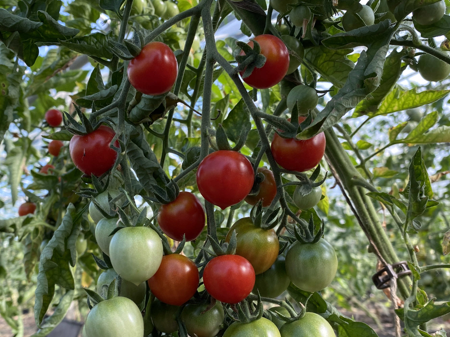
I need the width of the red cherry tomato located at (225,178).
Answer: 3.2 cm
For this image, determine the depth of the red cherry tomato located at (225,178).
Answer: 34.5 cm
